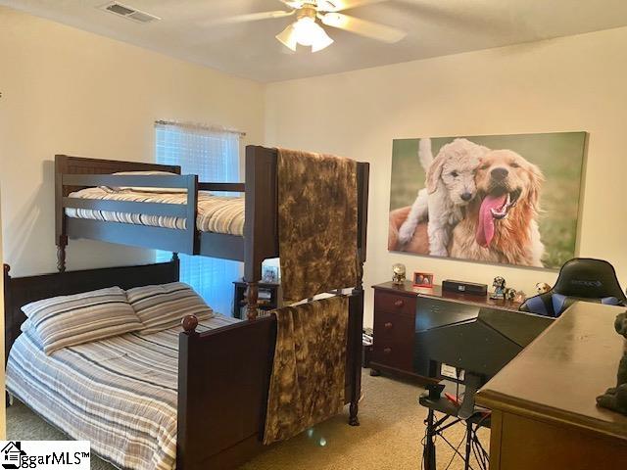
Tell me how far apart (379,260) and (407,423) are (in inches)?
59.0

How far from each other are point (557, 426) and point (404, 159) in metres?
3.38

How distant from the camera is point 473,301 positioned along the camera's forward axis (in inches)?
132

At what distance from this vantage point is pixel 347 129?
14.2ft

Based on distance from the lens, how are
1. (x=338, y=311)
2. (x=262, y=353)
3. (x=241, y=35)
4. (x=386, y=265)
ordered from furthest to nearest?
(x=386, y=265) → (x=241, y=35) → (x=338, y=311) → (x=262, y=353)

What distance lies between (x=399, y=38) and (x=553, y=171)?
55.8 inches

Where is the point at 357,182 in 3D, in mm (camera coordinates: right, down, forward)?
(259, -311, 2811)

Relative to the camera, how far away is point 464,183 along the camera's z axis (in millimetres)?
3643

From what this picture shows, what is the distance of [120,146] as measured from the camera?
366 centimetres

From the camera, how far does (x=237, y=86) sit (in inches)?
178

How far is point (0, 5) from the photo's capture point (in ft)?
9.64

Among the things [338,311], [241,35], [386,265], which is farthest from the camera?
[386,265]

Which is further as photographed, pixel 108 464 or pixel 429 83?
pixel 429 83

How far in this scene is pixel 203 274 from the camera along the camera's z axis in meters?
4.34

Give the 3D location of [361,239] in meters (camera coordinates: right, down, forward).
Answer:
(0.29, 0.03, 2.91)

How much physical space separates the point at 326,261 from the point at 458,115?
1.89 m

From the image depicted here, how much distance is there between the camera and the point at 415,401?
3.36 m

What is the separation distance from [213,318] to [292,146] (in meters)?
1.95

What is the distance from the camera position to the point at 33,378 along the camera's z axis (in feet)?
9.17

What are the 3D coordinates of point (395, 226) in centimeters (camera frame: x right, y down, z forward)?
(70, -7, 404)

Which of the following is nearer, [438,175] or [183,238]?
[183,238]

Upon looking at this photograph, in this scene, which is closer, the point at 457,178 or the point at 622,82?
the point at 622,82

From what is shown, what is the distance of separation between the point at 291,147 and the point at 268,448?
2925 mm
